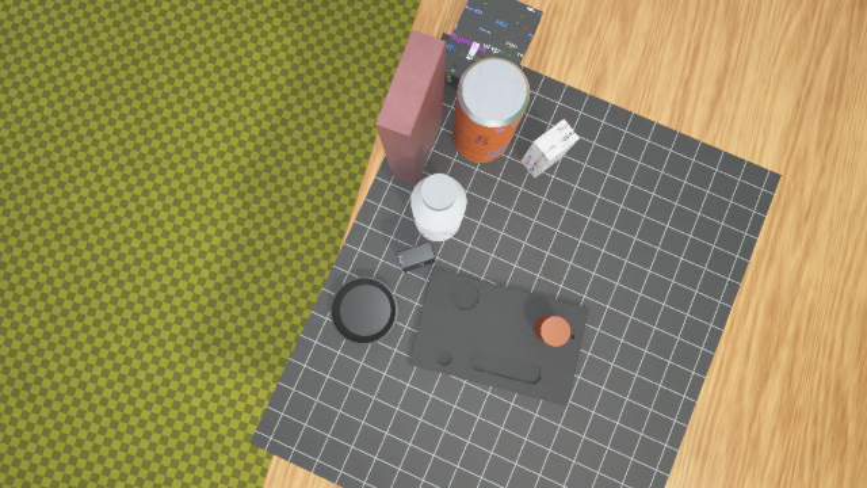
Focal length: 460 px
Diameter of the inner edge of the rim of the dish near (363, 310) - 69 millimetres
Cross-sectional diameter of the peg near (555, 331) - 30 millimetres
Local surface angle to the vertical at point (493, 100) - 90°
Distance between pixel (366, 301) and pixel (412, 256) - 92 millimetres
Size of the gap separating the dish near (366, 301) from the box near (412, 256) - 24 millimetres
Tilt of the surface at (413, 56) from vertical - 90°
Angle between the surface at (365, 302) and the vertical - 90°
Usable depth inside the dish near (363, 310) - 12 millimetres
